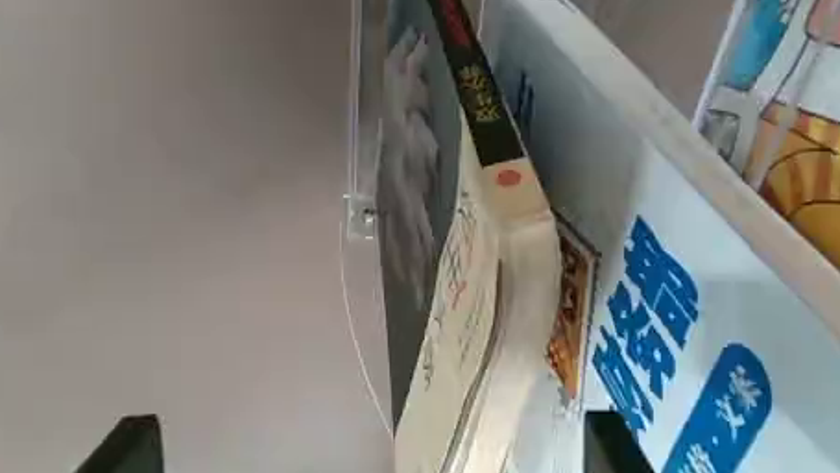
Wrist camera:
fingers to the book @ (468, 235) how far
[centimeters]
Roughly 5.4cm
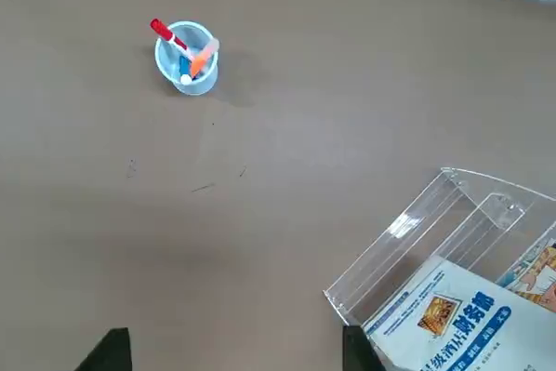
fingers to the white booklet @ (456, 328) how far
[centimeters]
Roughly 42.7cm
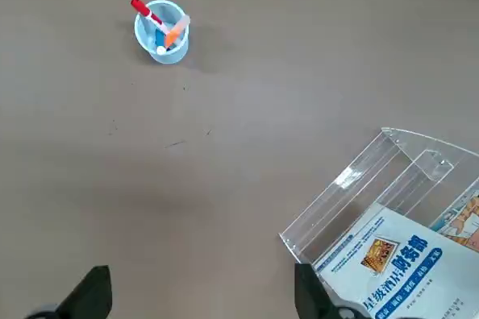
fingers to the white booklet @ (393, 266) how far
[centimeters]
Roughly 42.9cm
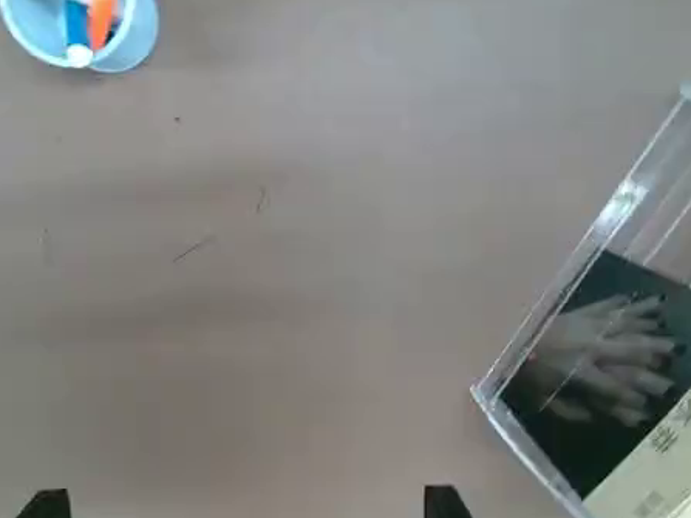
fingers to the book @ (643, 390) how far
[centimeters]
Roughly 37.0cm
